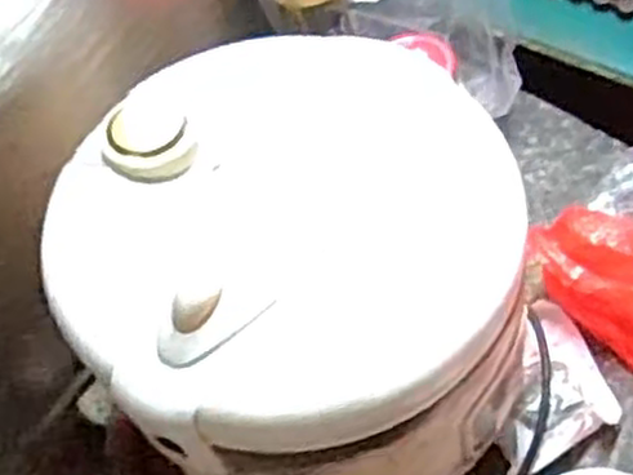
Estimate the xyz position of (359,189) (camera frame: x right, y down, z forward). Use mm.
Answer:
(28, -28, 531)

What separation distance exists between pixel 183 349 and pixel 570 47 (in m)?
0.526

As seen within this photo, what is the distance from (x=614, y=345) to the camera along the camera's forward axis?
66.7cm

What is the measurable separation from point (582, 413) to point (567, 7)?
1.414 ft

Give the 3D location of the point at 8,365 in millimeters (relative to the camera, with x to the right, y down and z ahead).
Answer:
(-196, 86, 679)

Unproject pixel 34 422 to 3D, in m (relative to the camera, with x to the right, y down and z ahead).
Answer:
(-0.196, 0.136, 0.737)

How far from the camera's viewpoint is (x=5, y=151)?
605 millimetres

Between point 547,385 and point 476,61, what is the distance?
0.309m

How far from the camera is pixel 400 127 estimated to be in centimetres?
54.4

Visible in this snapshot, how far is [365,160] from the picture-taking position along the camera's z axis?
0.539 metres

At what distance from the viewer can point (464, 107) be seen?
0.543 m

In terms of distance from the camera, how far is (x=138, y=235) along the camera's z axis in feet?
1.668

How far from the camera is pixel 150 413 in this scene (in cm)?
47.1

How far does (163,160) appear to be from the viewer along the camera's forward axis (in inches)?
20.75

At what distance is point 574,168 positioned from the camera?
30.68 inches
